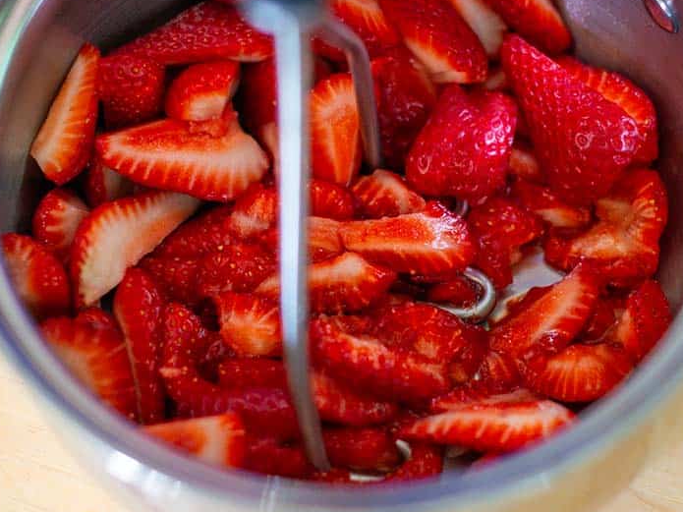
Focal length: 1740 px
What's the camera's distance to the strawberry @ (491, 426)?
approx. 0.367 m
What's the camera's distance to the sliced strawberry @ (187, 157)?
approx. 0.400 m
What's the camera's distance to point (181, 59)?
approx. 0.408 m
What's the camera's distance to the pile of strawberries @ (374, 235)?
approx. 0.398 m
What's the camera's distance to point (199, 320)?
approx. 0.390 m
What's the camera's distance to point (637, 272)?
approx. 0.401 m
